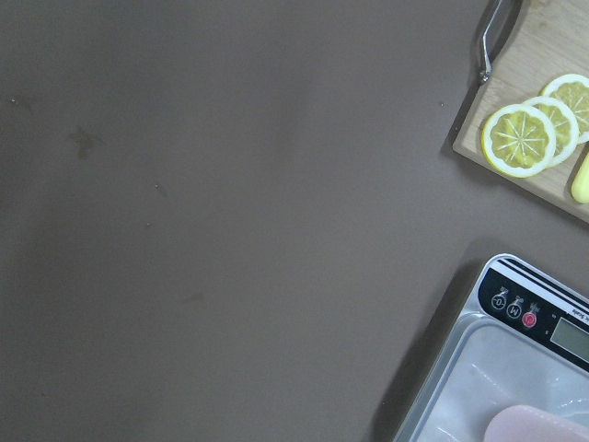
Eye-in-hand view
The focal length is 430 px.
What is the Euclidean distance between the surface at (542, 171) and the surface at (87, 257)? Roughly 366 millimetres in a straight line.
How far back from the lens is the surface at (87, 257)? That's 327 millimetres.
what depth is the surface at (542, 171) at The camera is 346 millimetres from the surface at (542, 171).
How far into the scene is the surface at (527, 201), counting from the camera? Around 362 millimetres.
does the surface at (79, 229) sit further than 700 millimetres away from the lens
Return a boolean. False
